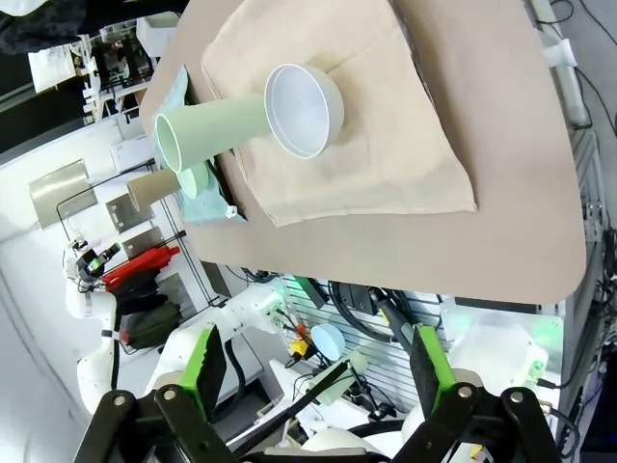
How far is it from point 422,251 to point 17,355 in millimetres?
4043

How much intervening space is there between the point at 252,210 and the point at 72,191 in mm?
3579

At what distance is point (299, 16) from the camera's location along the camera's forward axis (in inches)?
14.82

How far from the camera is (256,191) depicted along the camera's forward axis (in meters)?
0.613

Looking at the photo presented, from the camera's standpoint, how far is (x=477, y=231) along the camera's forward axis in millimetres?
341

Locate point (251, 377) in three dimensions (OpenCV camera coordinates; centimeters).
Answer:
(-83.7, 198.4, 471.9)

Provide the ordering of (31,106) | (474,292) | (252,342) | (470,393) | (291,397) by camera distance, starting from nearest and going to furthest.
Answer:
1. (470,393)
2. (474,292)
3. (291,397)
4. (31,106)
5. (252,342)

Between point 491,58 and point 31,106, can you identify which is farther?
point 31,106

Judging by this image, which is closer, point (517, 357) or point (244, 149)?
point (517, 357)

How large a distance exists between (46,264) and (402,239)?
13.237 feet

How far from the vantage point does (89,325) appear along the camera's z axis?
11.273ft

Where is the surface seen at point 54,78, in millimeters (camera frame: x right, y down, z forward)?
(-2106, -1320, 2131)

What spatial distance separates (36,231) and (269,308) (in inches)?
135.28

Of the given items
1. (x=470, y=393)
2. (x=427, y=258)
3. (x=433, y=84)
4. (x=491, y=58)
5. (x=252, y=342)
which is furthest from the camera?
(x=252, y=342)

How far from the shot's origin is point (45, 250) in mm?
3087

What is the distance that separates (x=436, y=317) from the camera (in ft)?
2.150

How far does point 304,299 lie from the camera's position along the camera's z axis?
40.88 inches

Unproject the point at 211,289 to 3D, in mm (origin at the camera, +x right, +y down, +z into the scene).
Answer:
(-1284, 669, 4453)

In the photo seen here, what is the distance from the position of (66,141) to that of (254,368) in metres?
3.862

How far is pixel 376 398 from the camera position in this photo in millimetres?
966

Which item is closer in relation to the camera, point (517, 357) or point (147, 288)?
point (517, 357)

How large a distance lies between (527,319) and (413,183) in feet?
1.040

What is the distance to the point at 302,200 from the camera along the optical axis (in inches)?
20.65
